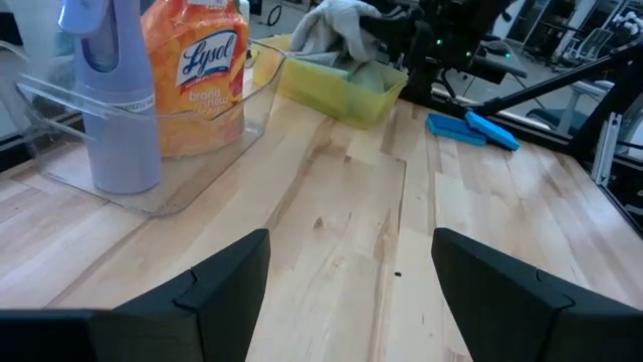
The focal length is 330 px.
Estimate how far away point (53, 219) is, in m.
0.258
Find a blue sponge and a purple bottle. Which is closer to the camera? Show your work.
Blue sponge: at (480, 125), depth ≈ 61.8 cm
Purple bottle: at (113, 69), depth ≈ 23.5 cm
Comparison: 23.5 < 61.8
Closer to the camera: purple bottle
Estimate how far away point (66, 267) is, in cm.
23.0
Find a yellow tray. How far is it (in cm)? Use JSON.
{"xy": [319, 89], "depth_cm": 53.3}
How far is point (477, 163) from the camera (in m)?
0.545
